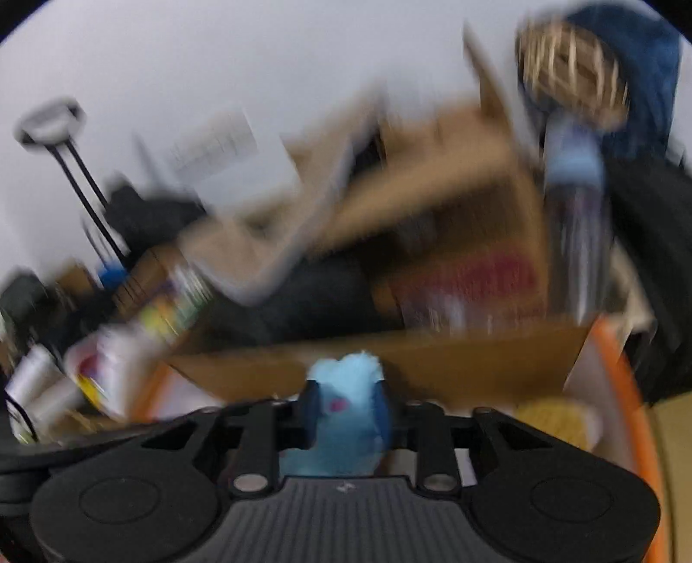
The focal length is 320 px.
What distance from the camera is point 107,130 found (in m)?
0.613

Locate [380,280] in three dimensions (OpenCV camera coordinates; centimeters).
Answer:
(3.7, -3.6, 35.7)

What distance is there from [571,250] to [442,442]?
0.868 feet

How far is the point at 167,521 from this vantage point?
4.0 centimetres

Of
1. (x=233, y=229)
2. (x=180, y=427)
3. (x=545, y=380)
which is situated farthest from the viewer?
(x=233, y=229)

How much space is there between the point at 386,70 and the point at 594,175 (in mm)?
460

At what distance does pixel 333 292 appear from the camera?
0.734 ft

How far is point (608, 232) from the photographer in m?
0.223

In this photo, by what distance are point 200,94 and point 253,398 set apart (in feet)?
2.281

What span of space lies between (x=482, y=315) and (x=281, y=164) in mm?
585

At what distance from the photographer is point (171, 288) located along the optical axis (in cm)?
45.8

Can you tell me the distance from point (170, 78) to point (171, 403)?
74.5 cm

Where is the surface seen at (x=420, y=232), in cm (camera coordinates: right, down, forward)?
(7.4, -8.2, 31.6)

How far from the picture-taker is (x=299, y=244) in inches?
10.89

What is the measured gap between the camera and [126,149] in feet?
2.159

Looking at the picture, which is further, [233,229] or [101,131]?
[101,131]

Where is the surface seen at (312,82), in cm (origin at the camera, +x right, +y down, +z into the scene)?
(-7.2, -46.7, 53.1)

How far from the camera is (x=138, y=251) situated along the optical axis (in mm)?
589

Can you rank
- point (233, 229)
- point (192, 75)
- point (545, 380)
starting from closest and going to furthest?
point (545, 380) → point (233, 229) → point (192, 75)

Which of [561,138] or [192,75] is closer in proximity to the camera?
[561,138]

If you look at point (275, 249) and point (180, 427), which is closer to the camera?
point (180, 427)

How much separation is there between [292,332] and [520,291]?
221 mm

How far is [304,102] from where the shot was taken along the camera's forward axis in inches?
22.20
